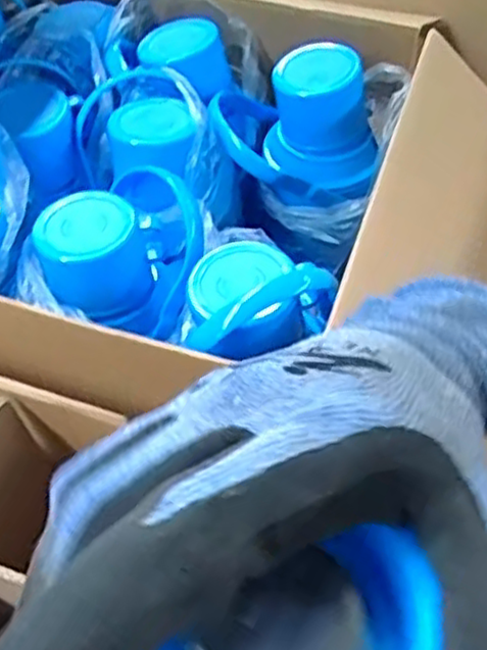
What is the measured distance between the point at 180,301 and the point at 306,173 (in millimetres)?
262

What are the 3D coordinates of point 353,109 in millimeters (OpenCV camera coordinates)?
(129, -251, 861)

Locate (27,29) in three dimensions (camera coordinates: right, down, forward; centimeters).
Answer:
(-28.0, -38.3, 96.7)

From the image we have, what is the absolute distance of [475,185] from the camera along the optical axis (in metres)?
1.104

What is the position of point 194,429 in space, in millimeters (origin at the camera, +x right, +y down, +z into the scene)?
(-11, 24, 168)

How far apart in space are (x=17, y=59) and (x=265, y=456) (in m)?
0.858

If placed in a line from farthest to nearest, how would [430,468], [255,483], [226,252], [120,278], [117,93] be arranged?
[117,93] > [120,278] > [226,252] > [430,468] > [255,483]

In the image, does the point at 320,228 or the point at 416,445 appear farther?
the point at 320,228

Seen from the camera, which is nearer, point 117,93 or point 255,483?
point 255,483

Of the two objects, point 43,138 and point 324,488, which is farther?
point 43,138

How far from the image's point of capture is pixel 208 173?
837 millimetres

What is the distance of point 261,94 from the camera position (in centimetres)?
97.5

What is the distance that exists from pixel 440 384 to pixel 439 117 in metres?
0.883

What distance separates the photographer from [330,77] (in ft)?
2.784

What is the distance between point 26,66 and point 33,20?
0.387 ft

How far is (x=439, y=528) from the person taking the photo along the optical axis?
6.74 inches

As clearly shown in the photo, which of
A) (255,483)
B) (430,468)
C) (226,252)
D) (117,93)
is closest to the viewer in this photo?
(255,483)

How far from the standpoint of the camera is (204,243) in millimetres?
781

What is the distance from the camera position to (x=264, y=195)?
95.4 cm

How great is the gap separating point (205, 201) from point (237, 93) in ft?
0.675

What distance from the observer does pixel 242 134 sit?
97.2cm

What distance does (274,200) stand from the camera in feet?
3.085

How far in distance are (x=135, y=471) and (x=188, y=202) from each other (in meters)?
0.609
